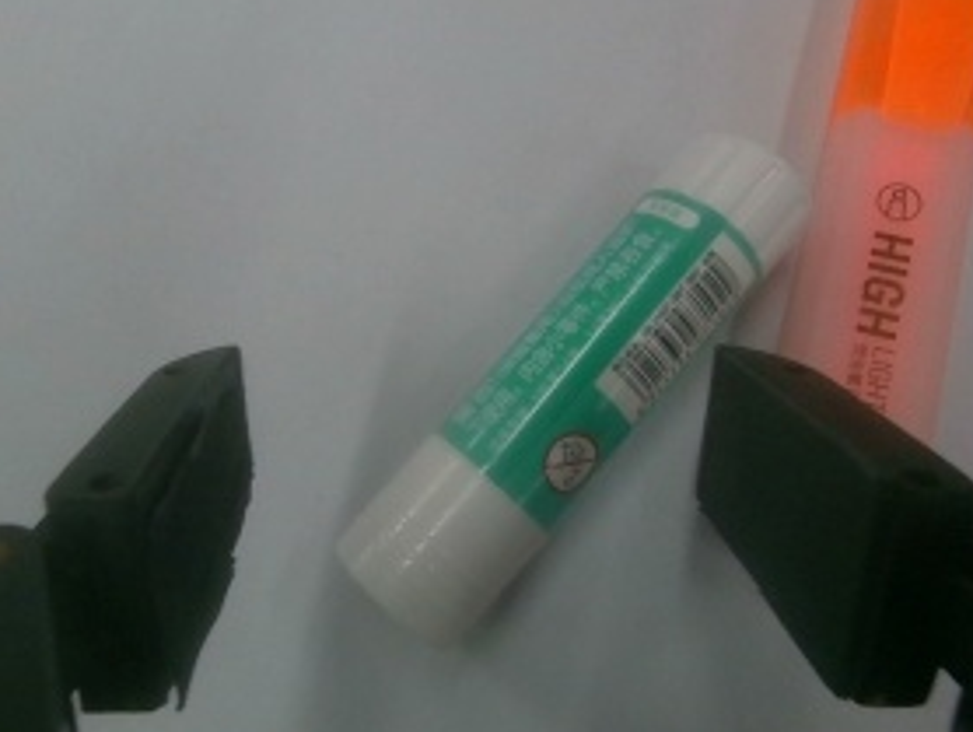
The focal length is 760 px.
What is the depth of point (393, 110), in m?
0.163
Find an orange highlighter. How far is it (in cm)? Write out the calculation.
Pixel: (869, 320)
Edges: (823, 168), (972, 193)
Size in the image = √((972 − 823)² + (193 − 168)²) = 151 px
Actual size ≈ 2.5 cm
Distance from the camera = focal length × actual size / size in the image = 760 × 2.5 / 151 = 12.6 cm
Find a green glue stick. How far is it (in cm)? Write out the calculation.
Pixel: (446, 534)
Edges: (383, 607), (779, 158)
Size in the image = √((779 − 383)² + (607 − 158)²) = 599 px
Actual size ≈ 9.6 cm
Distance from the camera = focal length × actual size / size in the image = 760 × 9.6 / 599 = 12.2 cm
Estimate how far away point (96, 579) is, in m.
0.068
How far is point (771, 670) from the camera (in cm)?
12.8
